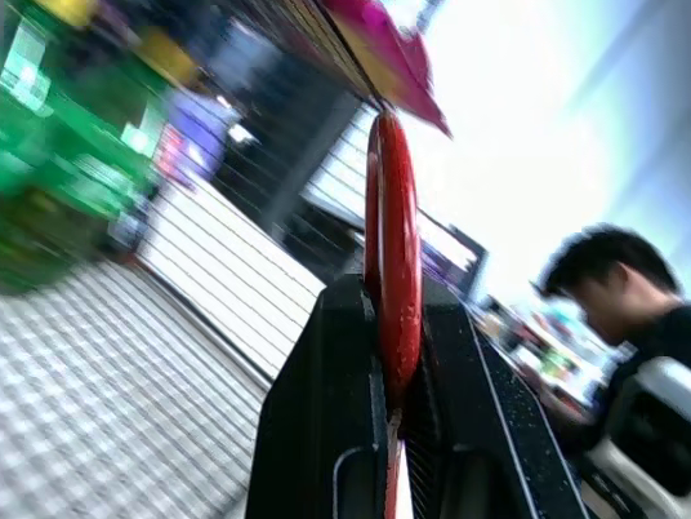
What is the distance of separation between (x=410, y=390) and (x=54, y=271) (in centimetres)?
27.2

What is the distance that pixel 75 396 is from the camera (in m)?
0.241

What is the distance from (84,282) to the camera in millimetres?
337

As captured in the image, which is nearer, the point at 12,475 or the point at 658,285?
the point at 12,475

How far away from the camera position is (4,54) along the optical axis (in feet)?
0.637

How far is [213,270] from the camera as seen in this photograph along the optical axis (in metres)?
0.495

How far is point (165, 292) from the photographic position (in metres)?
0.403

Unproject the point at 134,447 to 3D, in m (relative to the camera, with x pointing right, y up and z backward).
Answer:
(-0.099, -0.089, -0.237)

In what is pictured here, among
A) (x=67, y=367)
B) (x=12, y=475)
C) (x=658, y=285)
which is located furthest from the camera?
(x=658, y=285)

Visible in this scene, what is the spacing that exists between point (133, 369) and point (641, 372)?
26.0 cm

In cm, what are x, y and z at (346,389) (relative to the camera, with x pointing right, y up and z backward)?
(0.0, -1.6, -6.1)

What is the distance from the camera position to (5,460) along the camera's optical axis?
0.622ft

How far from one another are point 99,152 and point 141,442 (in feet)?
0.473

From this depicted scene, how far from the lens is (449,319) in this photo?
72 millimetres

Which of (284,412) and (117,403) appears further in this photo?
(117,403)

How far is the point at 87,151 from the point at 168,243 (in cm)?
24.2

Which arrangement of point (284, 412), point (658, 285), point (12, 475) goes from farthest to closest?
point (658, 285) > point (12, 475) > point (284, 412)

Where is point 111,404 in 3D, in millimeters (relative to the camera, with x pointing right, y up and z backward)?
(-117, -73, -252)

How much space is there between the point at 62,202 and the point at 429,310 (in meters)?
0.243

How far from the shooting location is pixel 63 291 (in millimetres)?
311

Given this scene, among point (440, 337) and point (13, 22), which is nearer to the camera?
point (440, 337)

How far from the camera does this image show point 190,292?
0.424m
